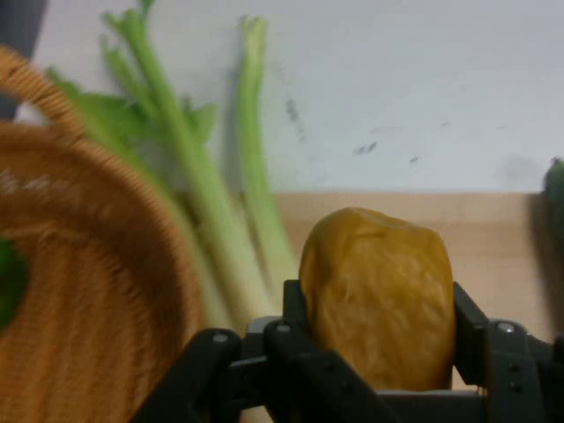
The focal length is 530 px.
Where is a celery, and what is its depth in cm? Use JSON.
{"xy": [211, 211], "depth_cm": 31.3}
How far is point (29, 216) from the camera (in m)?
0.345
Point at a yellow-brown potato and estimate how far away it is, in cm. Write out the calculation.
Position in the image: (378, 295)
Edges: (305, 298), (453, 298)
Size in pixels = 453 - 305 = 148 px
True size ≈ 4.2 cm
Depth = focal length * true size / size in pixels = 530 * 4.2 / 148 = 15.0 cm
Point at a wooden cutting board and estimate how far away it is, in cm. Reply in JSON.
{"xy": [493, 230], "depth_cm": 33.1}
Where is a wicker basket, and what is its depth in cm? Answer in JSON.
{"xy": [96, 290], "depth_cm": 33.1}
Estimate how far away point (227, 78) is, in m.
0.404
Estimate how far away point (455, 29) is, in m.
0.409
